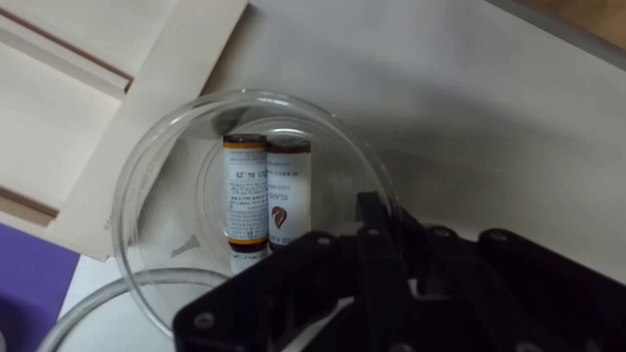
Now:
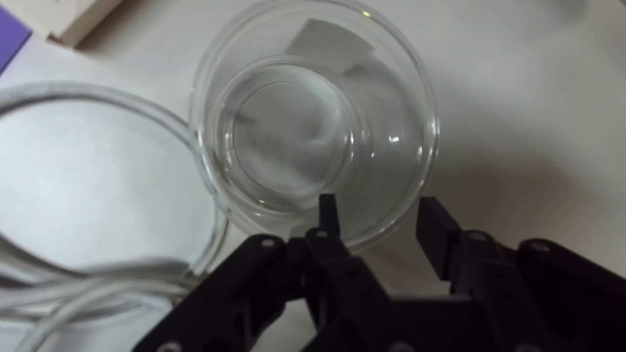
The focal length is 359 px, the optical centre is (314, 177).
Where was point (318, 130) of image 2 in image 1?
hidden
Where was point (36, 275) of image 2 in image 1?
out of view
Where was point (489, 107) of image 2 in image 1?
[467, 166]
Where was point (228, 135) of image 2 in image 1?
hidden
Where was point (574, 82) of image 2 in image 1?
[533, 118]
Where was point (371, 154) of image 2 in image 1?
hidden
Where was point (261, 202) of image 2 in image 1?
hidden
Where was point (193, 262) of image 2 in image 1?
out of view
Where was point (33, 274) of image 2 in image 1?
out of view
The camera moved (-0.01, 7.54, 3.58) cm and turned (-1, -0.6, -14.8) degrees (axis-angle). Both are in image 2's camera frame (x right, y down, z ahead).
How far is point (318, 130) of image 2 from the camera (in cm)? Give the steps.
In image 1: hidden, so can't triangulate
Estimated depth ≈ 23.0 cm
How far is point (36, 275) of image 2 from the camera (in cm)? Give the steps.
In image 1: out of view, so can't triangulate
Estimated depth ≈ 19.0 cm
